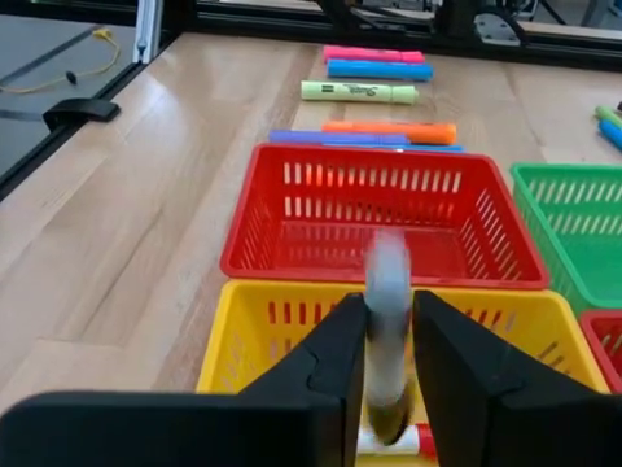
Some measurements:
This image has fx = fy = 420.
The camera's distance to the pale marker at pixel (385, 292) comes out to 0.097 meters.
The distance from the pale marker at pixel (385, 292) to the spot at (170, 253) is 0.209 meters.
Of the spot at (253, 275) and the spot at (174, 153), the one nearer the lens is the spot at (253, 275).
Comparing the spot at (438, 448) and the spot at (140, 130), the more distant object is the spot at (140, 130).
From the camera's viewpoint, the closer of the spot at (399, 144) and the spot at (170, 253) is the spot at (170, 253).
